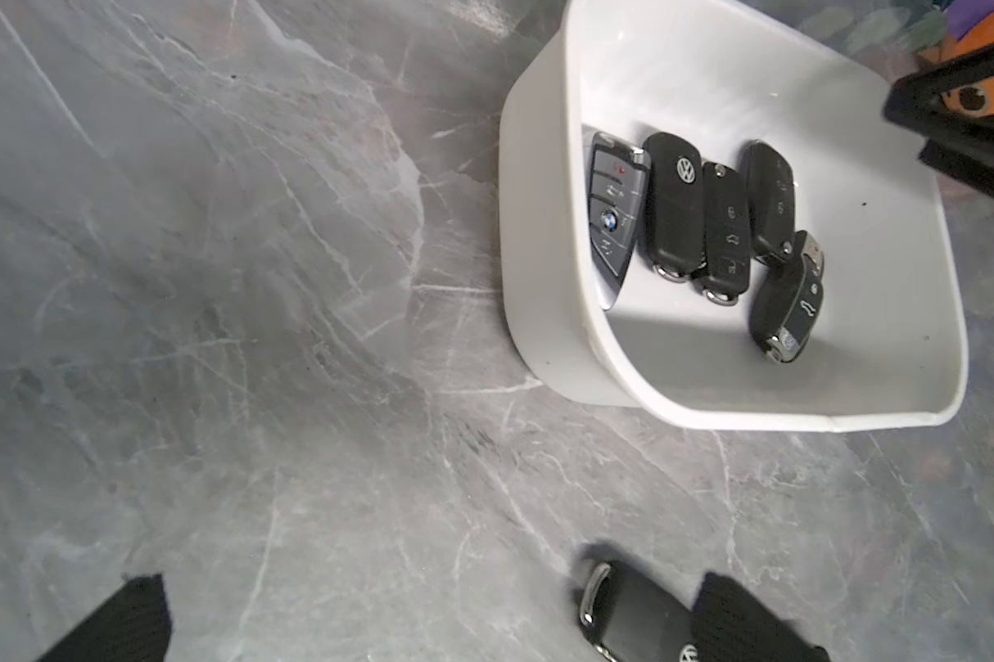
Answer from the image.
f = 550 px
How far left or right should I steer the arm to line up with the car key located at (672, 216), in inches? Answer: right 4.3 in
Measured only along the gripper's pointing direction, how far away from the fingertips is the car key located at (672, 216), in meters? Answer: 0.183 m
